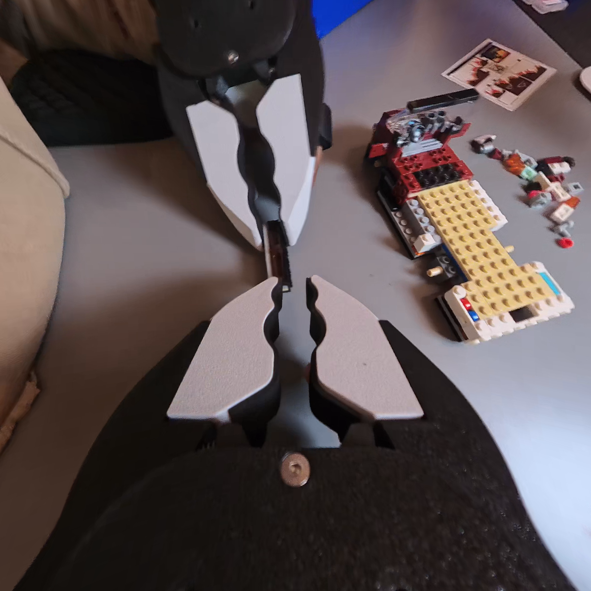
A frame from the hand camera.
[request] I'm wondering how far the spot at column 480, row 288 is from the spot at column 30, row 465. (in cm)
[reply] 27.9cm
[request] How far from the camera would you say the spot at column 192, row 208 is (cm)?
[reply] 20.2cm
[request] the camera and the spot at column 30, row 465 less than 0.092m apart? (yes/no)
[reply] No
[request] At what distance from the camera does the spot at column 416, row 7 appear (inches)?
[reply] 12.5in
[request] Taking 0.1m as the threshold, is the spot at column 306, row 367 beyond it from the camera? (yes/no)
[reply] Yes
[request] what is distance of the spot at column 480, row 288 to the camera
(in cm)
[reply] 15.4cm
